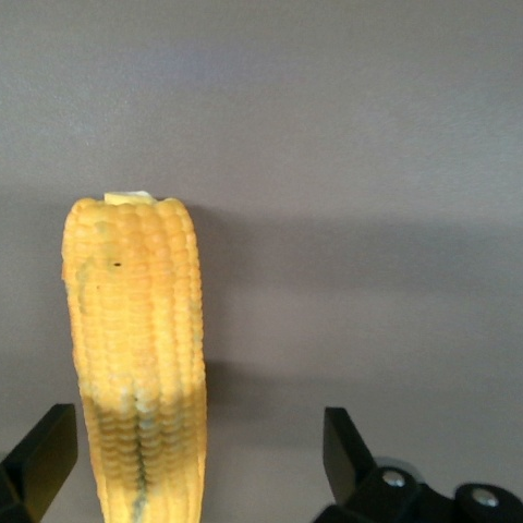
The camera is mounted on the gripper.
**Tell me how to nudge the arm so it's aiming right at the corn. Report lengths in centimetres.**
2.2 centimeters left, then 2.9 centimeters up

